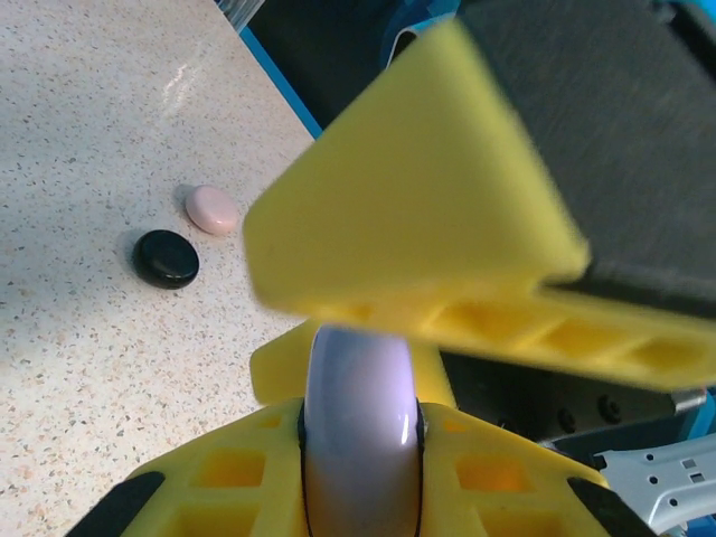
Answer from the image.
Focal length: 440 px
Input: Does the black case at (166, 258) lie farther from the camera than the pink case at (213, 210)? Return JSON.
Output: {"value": false}
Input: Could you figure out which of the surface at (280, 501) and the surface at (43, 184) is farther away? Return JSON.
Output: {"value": "surface at (43, 184)"}
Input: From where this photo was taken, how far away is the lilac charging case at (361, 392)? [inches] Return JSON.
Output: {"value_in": 2.8}
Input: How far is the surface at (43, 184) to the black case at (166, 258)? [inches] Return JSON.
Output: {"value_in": 3.8}
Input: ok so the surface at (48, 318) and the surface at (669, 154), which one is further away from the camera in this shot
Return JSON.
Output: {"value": "surface at (48, 318)"}
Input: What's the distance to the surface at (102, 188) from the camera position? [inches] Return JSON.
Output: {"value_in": 13.2}
